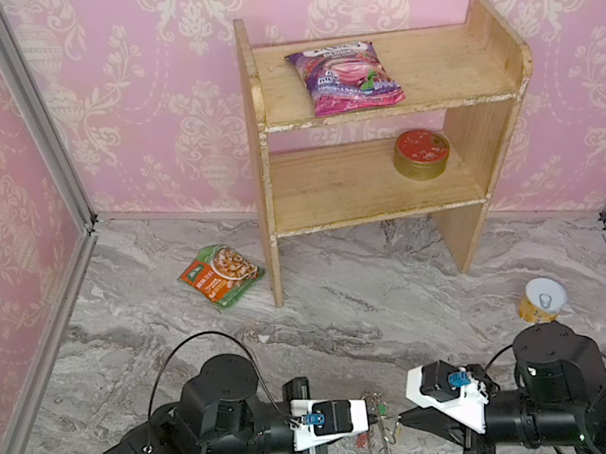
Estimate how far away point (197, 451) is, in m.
0.529
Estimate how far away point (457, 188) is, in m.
0.989
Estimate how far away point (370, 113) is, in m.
0.772
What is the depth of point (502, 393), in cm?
56.9
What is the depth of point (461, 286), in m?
1.115
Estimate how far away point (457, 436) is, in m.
0.588
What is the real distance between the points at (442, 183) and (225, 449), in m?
0.639
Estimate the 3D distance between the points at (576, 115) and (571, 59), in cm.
12.2
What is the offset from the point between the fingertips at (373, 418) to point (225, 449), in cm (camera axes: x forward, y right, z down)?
-8.3, -15.9, 0.9
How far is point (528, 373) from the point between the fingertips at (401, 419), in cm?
18.6
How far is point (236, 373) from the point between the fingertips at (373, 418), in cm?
19.8
